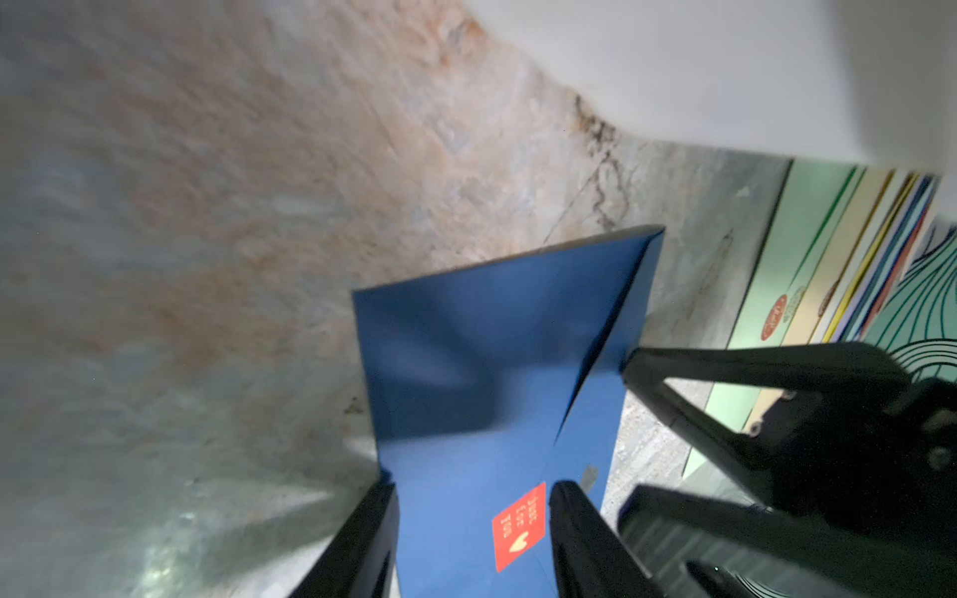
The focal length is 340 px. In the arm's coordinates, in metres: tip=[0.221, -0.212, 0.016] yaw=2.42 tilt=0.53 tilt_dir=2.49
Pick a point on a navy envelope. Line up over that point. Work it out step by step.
Navy envelope: pixel (496, 345)
Spot straight below the gripper: (451, 460)
Offset right in the picture ≈ 0.015 m
Offset up in the picture ≈ 0.034 m
Picture right, in the arm's axes = (cos(yaw), sin(yaw)) = (cos(2.42), sin(2.42)) = (-0.751, 0.661)
Picture up, in the arm's axes = (-sin(yaw), cos(yaw)) = (-0.661, -0.751)
Move = offset right · picture right + offset up · picture up = 0.015 · (-0.751, 0.661) + 0.034 · (-0.661, -0.751) = (-0.034, -0.016) m
New position = tip + move = (0.221, -0.212) + (-0.034, -0.016) = (0.187, -0.228) m
Distance to move = √((-0.034)² + (-0.016)²) = 0.038 m
Lined up already (within 0.02 m)? 0.038 ≥ 0.02, so no
